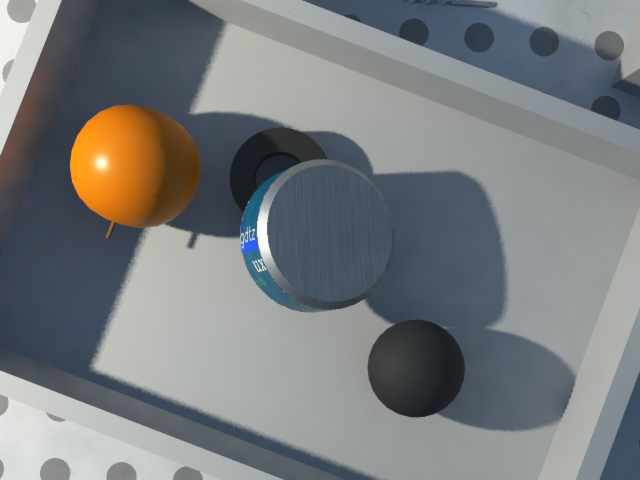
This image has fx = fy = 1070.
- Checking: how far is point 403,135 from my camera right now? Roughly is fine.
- Around 26 inches
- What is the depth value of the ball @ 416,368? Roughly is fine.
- Around 23 inches
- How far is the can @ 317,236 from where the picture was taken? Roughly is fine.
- Around 23 inches
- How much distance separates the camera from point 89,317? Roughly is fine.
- Around 26 inches
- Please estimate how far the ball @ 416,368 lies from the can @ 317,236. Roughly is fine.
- Around 4 inches
